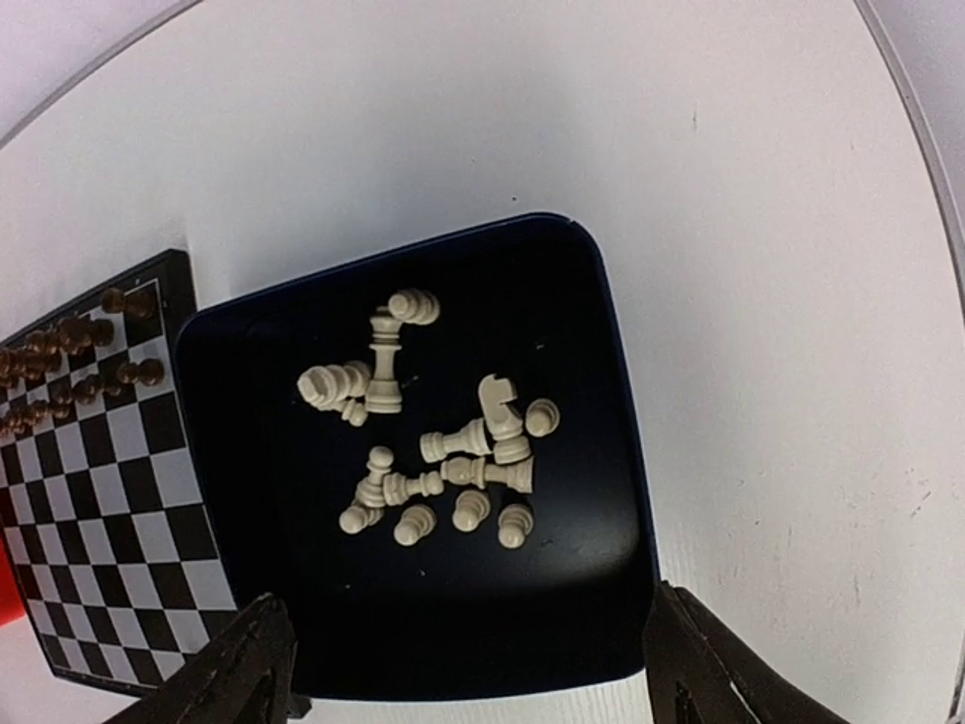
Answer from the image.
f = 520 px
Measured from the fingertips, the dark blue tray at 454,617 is 0.17 m away.
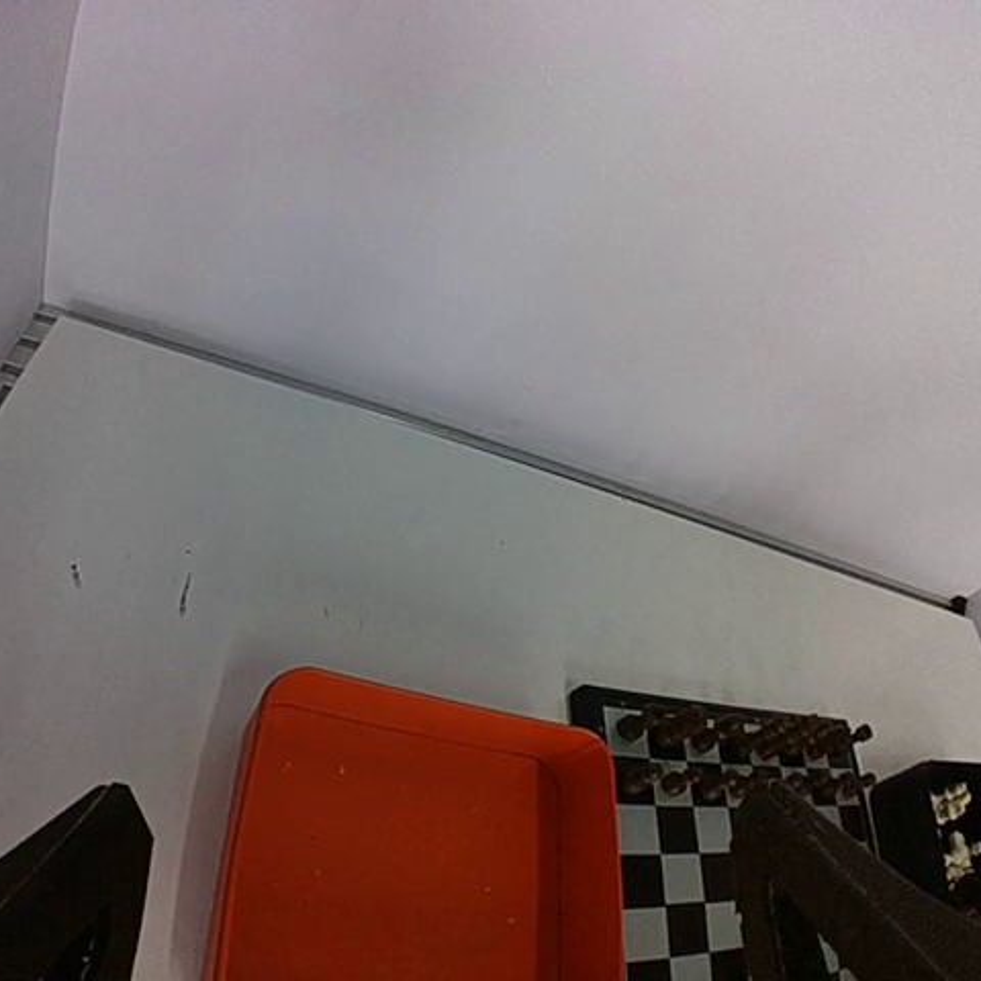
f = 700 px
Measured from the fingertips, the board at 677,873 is 0.35 m away.
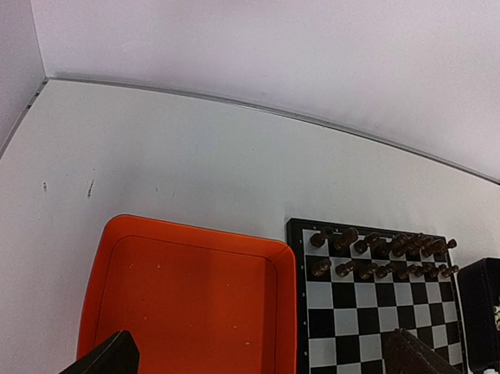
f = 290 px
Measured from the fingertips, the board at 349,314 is 0.25 m away.
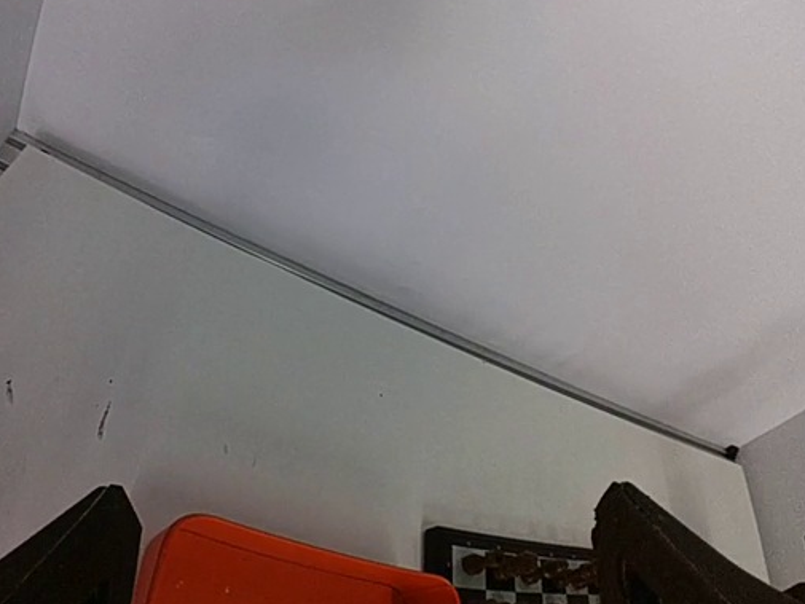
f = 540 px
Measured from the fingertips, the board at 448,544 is 0.32 m away.
